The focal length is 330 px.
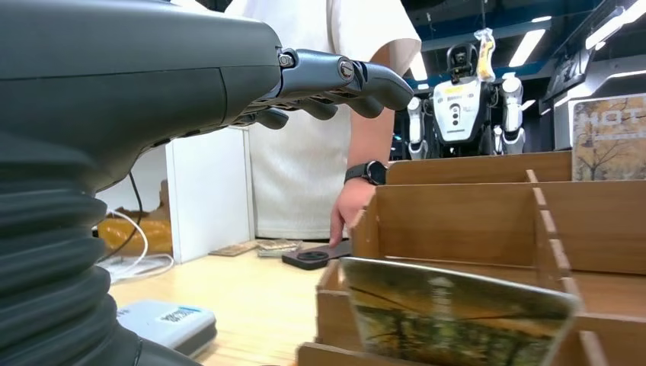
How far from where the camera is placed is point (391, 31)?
1.909ft

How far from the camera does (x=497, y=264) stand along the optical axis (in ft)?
0.638

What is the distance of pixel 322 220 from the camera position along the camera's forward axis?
68.7 cm

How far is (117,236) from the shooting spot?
0.605 meters

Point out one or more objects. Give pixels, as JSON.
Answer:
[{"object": "card reader", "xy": [164, 324]}]

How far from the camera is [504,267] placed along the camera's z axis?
7.55 inches
